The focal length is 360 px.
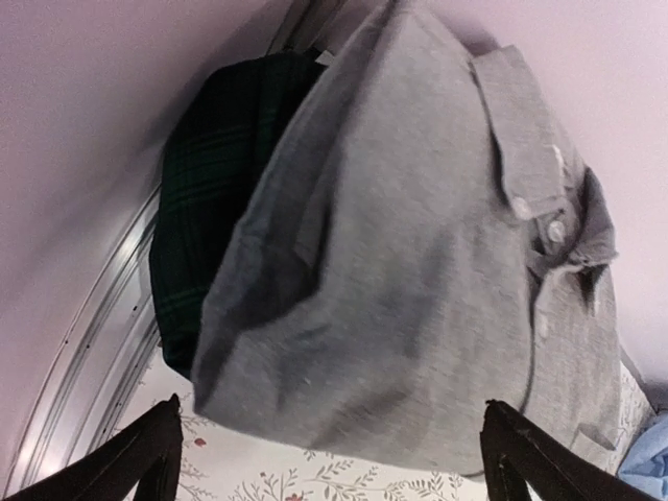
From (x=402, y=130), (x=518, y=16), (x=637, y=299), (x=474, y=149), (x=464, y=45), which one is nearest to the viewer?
(x=402, y=130)

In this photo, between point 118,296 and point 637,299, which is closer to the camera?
point 118,296

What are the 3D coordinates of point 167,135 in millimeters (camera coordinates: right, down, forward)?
(-98, -66, 191)

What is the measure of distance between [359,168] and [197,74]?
122 millimetres

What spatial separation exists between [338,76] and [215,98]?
8.7 centimetres

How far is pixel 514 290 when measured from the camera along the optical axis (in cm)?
14.4

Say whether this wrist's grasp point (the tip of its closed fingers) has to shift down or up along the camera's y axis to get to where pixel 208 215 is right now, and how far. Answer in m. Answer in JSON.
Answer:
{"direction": "up", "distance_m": 0.067}

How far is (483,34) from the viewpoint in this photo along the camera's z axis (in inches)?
8.03

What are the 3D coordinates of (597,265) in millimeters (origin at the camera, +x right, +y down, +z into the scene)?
(162, 12, 174)

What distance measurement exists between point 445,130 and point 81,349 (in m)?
0.251

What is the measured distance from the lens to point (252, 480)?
19.5cm

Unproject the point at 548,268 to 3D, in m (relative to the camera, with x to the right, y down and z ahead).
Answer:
(0.114, 0.012, 0.163)

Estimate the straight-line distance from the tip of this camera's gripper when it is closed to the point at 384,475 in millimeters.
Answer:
194

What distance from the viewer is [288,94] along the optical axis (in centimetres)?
17.3

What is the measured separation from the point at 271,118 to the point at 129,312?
6.21 inches

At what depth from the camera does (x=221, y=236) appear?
6.86 inches

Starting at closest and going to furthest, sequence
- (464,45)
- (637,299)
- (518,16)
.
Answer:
1. (518,16)
2. (464,45)
3. (637,299)

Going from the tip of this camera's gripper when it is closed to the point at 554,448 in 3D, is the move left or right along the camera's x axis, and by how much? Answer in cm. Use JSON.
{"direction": "right", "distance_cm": 5.1}

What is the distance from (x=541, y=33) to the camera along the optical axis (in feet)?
0.592

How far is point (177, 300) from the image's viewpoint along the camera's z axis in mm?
177

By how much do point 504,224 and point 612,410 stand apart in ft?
0.567

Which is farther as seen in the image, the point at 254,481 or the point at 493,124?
the point at 254,481

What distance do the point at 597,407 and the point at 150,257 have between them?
29.1cm

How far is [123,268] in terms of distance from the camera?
0.214m

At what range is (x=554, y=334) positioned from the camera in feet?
0.507

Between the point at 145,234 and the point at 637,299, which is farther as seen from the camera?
the point at 637,299

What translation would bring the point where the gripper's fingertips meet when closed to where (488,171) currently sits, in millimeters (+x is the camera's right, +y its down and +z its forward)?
(74, -87, 60)
